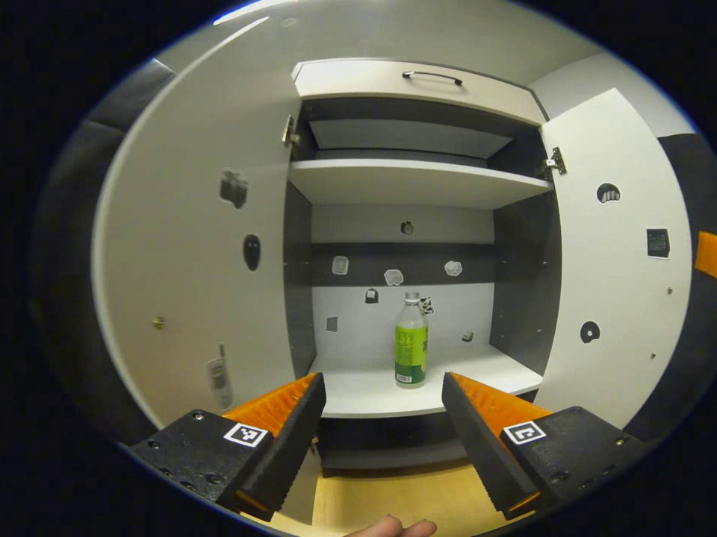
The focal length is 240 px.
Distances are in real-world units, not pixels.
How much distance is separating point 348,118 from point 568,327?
597mm

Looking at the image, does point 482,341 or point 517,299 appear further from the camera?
point 482,341

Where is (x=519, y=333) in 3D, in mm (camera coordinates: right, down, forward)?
(365, 169, 438)

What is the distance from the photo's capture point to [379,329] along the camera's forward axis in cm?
57.3

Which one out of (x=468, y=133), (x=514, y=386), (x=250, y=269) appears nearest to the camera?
(x=250, y=269)

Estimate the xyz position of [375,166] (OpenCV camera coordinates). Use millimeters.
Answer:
(22, -175, 330)

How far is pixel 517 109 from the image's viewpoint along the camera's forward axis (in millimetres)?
275

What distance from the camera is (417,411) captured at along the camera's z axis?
32.9cm

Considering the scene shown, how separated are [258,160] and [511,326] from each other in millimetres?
614

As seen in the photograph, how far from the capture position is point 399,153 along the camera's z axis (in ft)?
1.870

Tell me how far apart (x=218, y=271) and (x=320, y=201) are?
41.4cm

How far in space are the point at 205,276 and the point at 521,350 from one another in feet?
1.931

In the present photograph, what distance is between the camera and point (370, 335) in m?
0.573

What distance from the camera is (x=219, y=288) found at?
16.3cm

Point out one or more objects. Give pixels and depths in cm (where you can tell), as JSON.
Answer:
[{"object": "dark handle", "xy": [432, 77]}, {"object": "bottle", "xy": [411, 340], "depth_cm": 39.2}, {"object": "cabinet", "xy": [420, 182], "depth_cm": 39.4}]

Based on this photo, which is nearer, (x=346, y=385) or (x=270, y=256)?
(x=270, y=256)

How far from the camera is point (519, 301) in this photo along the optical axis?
0.452m

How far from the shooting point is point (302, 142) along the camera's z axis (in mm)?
384
